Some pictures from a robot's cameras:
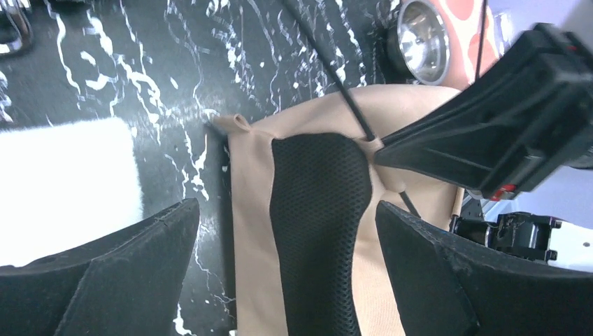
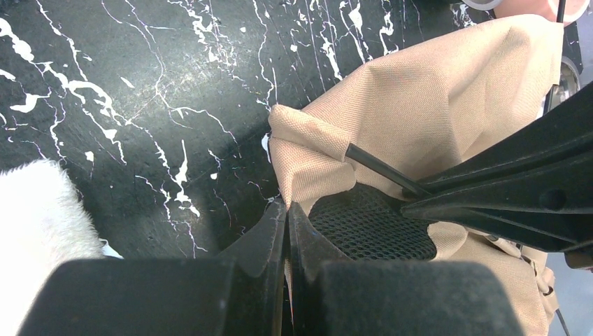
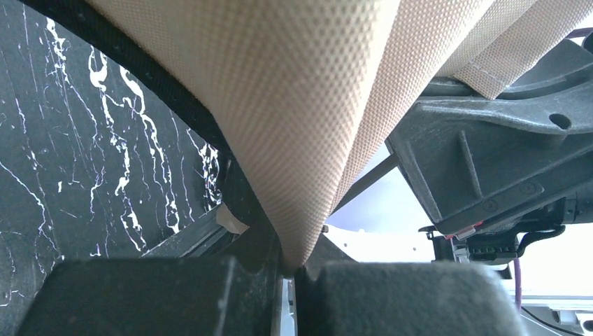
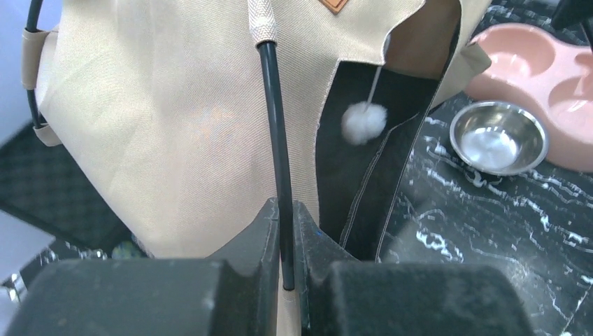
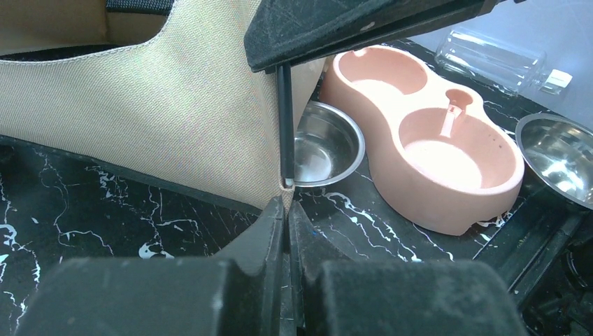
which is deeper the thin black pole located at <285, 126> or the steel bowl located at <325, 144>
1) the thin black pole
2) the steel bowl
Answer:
2
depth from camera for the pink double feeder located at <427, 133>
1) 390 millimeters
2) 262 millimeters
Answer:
1
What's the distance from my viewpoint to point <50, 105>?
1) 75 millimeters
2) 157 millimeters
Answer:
2
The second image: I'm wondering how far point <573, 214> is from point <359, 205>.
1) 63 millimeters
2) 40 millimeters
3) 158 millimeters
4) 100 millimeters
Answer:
4
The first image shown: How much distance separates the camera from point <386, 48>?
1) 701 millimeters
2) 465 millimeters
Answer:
2
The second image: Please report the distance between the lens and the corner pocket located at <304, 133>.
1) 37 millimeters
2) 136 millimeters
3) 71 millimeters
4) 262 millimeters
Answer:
2
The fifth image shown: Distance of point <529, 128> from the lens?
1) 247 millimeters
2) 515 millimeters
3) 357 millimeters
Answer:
3
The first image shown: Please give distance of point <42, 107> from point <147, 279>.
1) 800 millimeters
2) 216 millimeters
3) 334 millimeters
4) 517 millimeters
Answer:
2
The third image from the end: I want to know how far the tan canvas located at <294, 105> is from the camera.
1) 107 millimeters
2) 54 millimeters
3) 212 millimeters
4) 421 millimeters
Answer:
2
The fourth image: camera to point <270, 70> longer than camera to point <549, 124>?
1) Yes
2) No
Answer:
2
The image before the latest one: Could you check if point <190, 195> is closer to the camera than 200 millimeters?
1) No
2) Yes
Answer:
2
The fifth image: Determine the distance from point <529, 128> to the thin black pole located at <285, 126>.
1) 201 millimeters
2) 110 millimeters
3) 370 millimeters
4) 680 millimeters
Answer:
3
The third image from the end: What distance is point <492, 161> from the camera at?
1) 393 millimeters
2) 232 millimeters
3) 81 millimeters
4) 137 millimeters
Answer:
4
